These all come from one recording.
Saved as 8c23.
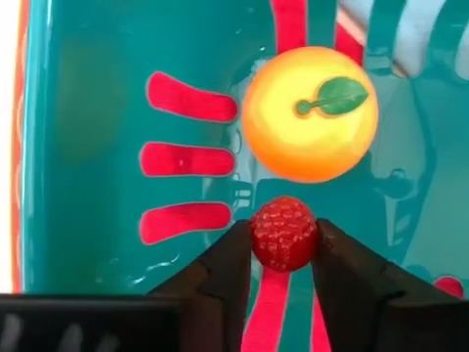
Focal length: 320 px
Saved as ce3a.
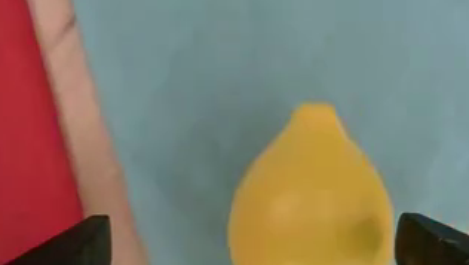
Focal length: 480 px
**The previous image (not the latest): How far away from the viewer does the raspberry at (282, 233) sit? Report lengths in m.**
0.093 m

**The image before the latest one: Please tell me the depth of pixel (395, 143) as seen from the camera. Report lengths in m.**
0.142 m

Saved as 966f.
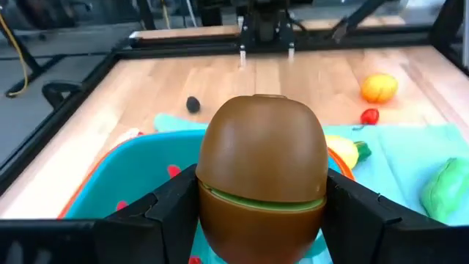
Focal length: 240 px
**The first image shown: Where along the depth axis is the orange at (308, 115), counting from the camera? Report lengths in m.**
0.105 m

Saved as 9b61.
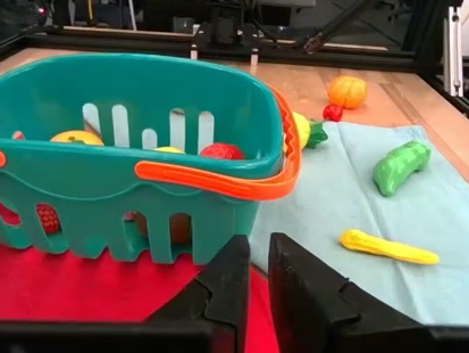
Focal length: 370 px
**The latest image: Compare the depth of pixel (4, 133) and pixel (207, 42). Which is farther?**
pixel (207, 42)

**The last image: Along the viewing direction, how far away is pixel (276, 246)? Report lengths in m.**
0.095 m

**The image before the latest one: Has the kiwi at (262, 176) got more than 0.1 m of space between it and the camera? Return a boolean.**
false

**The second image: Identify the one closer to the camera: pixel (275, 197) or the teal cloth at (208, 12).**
pixel (275, 197)

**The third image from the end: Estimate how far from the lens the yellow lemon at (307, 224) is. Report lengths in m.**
0.117 m

